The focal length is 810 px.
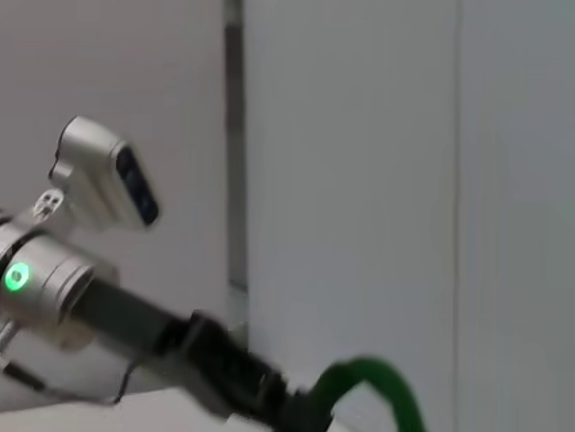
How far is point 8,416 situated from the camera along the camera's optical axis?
2.621ft

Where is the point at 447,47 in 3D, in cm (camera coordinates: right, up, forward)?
(12.0, 12.6, 61.3)

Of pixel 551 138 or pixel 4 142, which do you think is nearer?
pixel 551 138

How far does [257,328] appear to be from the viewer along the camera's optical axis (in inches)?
36.83

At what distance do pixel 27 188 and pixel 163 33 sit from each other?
0.22 metres

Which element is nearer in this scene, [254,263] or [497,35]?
[497,35]

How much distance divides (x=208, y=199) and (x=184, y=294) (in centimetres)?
11.1

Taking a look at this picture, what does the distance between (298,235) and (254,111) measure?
15.7 cm

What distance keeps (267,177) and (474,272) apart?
328 mm

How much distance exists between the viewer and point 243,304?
95.1cm

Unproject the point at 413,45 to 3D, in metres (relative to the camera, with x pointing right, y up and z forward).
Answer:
(0.100, 0.135, 0.646)

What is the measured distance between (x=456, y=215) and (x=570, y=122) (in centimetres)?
12.7

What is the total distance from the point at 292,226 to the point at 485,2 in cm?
34.2

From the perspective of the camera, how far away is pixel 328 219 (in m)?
0.78

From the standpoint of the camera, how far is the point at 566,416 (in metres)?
0.55

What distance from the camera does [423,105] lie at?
25.33 inches

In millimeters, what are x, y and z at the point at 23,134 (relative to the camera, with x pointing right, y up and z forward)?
(-266, 82, 814)

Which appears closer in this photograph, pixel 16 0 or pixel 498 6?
pixel 498 6

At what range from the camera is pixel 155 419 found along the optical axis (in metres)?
0.80

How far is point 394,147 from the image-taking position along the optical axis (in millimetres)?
680

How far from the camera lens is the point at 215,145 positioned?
0.92 m
